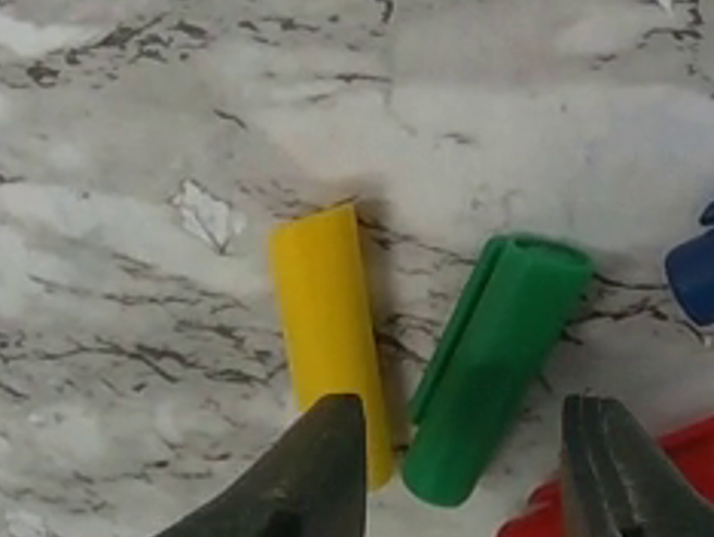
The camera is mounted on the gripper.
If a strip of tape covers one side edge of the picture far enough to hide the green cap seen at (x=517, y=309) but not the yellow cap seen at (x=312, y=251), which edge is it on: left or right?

Right

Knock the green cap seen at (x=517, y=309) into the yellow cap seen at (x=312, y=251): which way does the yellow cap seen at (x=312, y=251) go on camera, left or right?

Left

